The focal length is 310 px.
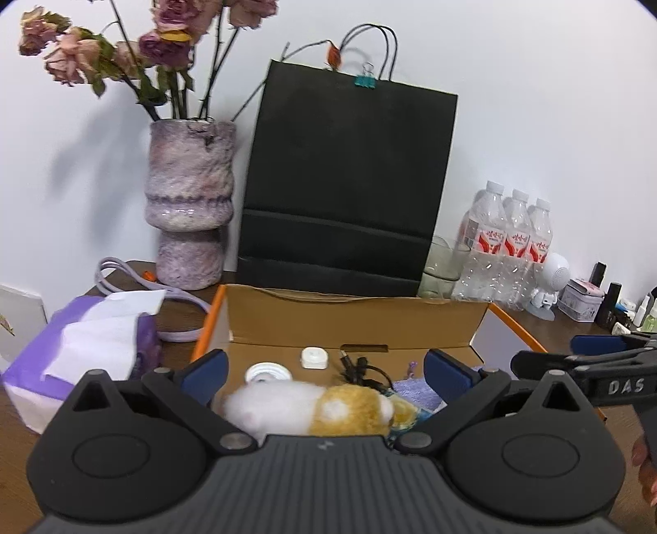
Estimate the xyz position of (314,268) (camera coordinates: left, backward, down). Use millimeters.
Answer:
(16, -411, -11)

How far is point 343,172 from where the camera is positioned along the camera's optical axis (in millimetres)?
371

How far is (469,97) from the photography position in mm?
422

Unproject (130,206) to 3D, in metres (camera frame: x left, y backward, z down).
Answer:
(0.359, -0.469, -0.129)

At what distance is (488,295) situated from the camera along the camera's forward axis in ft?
1.729

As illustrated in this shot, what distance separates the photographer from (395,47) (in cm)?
38.5

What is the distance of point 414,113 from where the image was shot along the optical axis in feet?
1.116

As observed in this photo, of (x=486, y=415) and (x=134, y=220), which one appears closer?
(x=486, y=415)

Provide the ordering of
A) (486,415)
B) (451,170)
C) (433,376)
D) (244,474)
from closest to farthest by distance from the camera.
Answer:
1. (244,474)
2. (486,415)
3. (433,376)
4. (451,170)

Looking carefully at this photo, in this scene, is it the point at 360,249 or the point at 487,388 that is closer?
the point at 487,388

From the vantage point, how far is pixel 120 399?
0.218 ft

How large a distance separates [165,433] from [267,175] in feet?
1.148

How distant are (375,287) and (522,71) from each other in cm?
50.6

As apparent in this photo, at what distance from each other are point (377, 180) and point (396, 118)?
87 mm

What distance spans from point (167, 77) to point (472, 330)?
1.657ft

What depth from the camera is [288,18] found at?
0.361 meters

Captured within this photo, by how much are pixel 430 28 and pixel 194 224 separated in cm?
49.6

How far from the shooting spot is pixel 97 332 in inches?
6.99

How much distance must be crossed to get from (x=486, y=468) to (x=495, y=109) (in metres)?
0.578

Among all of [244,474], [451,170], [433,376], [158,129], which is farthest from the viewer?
[451,170]

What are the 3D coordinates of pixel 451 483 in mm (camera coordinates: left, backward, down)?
(-24, -45, 39)

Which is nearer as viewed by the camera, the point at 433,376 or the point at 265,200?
the point at 433,376

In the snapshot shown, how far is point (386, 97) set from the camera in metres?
0.341
